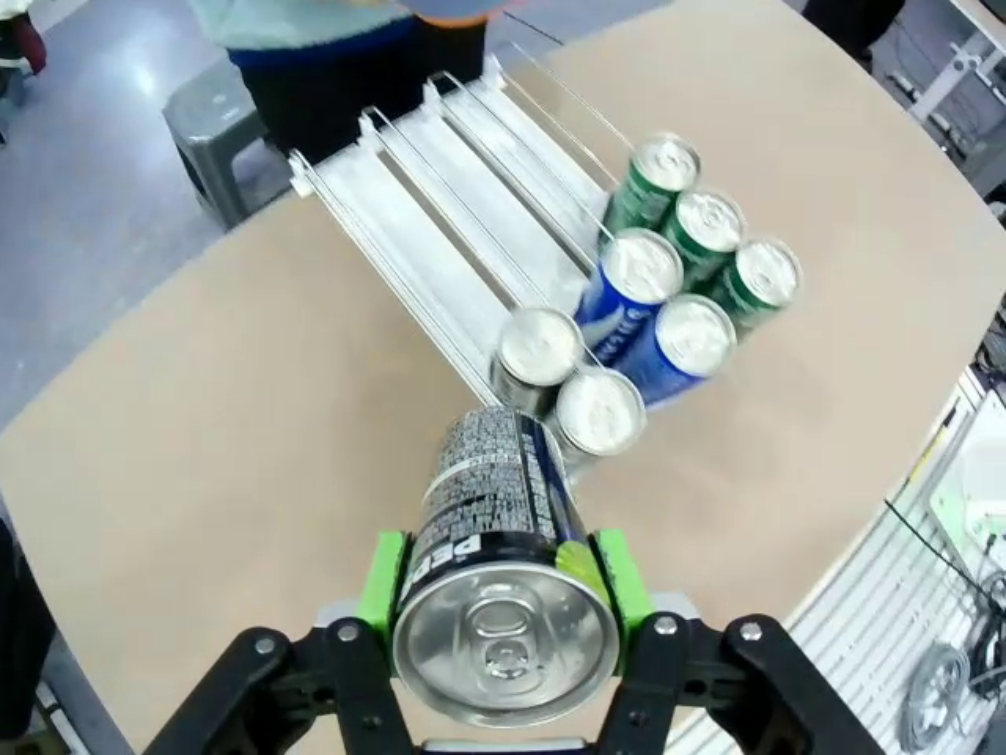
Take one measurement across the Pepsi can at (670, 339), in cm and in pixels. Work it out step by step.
Actual size ≈ 4.8 cm
Edge pixels: (653, 318), (703, 379)
Apparent size = sqrt((703 - 653)^2 + (379 - 318)^2) = 79 px
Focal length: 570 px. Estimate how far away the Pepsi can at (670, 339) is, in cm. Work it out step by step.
Depth = focal length * actual size / apparent size = 570 * 4.8 / 79 = 34.6 cm
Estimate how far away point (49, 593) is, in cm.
37.7
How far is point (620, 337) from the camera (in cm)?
39.1
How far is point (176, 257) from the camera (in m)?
1.400
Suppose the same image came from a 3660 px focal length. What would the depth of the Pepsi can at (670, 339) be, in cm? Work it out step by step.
Depth = focal length * actual size / apparent size = 3660 * 4.8 / 79 = 222.4 cm
